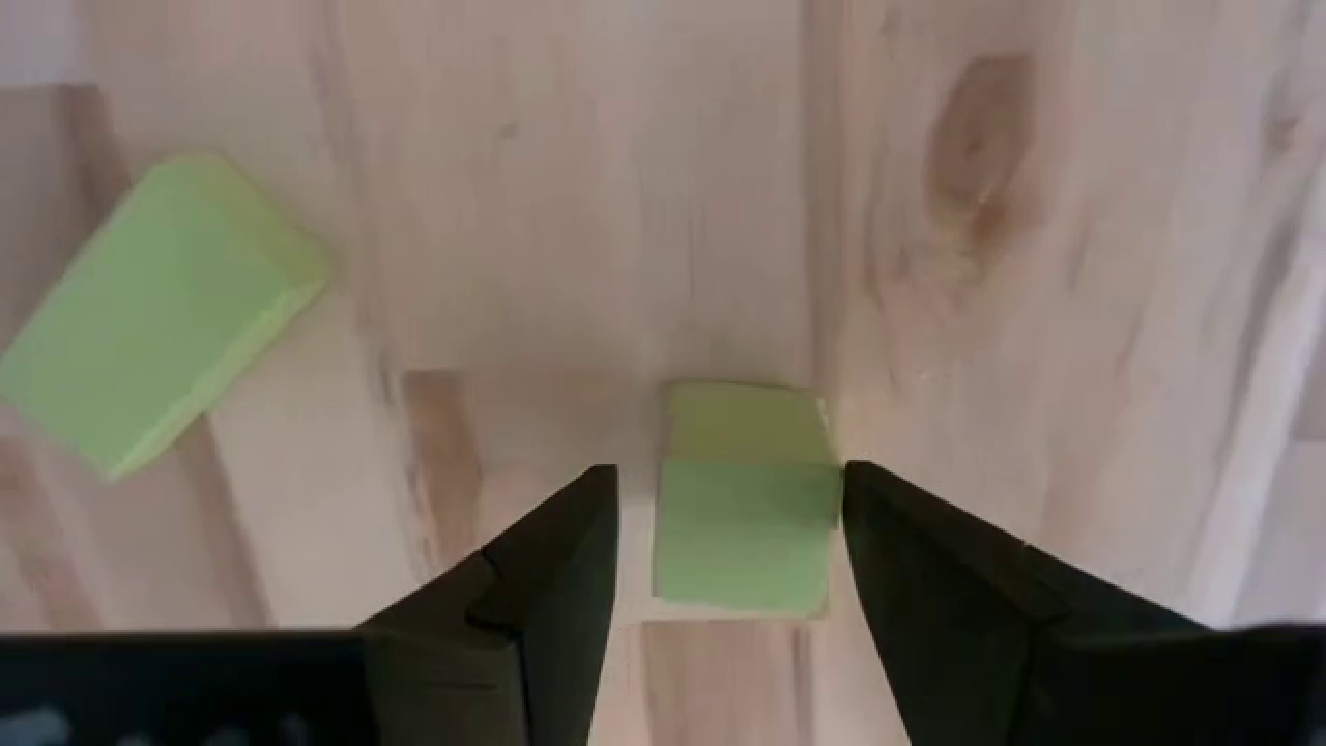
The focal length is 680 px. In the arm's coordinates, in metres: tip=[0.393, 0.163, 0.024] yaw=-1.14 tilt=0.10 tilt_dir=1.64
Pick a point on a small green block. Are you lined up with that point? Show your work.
Small green block: pixel (740, 500)
Spot straight below the gripper: (742, 488)
Gap right in the image ~ 0.000 m
Gap up in the image ~ 0.000 m
Image right, in the arm's axes = (cos(yaw), sin(yaw)) = (cos(-1.14), sin(-1.14)) = (0.418, -0.909)
Image up, in the arm's axes = (-sin(yaw), cos(yaw)) = (0.909, 0.418)
Move = gap right * image right + gap up * image up = 0.000 * (0.418, -0.909) + 0.000 * (0.909, 0.418) = (0.000, 0.000) m
Target = tip + move = (0.393, 0.163) + (0.000, 0.000) = (0.393, 0.163) m
Distance to move = sqrt(0.000**2 + 0.000**2) = 0.000 m
Lined up (within 0.02 m)? 0.000 < 0.02, so yes
